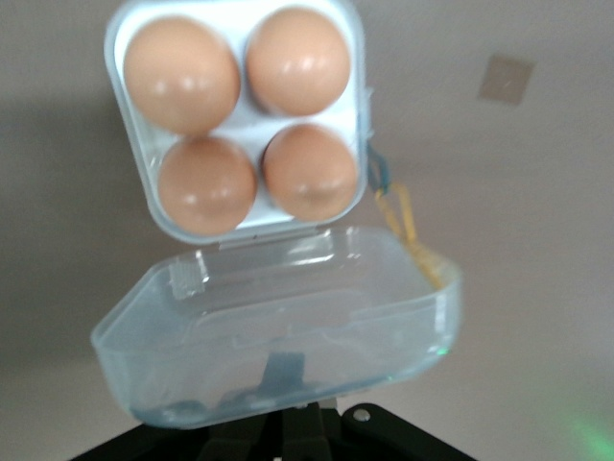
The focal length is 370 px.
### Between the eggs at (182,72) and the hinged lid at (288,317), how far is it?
Just about 131 mm.

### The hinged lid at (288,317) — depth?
Somewhere near 204 mm.

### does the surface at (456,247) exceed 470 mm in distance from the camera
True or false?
False.

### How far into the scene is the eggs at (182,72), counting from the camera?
131 mm, roughly.

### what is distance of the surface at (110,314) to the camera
The depth is 224 mm.

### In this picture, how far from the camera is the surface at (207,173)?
Maybe 149 mm.

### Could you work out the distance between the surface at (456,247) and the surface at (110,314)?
Roughly 228 mm.

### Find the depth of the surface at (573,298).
305 mm from the camera.

